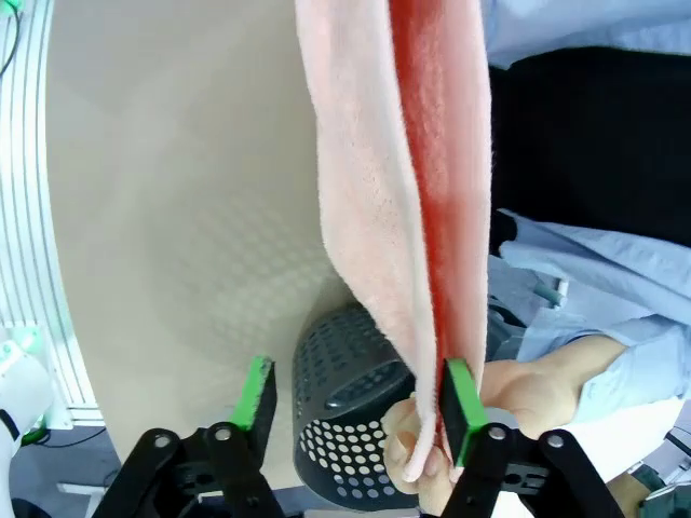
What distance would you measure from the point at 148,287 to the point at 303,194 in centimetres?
24.3

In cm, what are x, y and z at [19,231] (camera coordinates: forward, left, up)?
(51.8, 58.0, 6.1)

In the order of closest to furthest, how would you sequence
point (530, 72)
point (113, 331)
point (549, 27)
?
1. point (549, 27)
2. point (530, 72)
3. point (113, 331)

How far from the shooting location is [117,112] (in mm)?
404

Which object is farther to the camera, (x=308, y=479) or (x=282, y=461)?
(x=282, y=461)

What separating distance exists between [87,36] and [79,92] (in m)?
0.08

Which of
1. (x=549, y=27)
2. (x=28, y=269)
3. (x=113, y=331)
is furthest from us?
(x=28, y=269)

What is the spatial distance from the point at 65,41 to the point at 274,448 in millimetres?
693

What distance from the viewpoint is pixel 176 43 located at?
399mm

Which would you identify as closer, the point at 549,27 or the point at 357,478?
the point at 549,27

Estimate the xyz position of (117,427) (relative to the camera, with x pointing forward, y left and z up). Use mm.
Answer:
(516, 370, -261)

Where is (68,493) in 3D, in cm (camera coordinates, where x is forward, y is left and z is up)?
(146.6, 151.4, -123.9)

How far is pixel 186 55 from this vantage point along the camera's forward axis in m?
0.41

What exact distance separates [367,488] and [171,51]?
1.998 ft

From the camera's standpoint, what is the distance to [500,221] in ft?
1.72

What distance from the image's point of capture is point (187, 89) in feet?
1.38

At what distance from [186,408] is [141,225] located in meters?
0.28

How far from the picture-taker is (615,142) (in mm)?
344

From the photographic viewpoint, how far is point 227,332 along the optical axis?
1.713 feet

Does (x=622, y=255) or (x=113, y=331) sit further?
(x=113, y=331)

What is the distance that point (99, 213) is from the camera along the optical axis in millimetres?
433

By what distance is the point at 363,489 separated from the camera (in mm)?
447

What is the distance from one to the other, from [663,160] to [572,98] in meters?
0.14
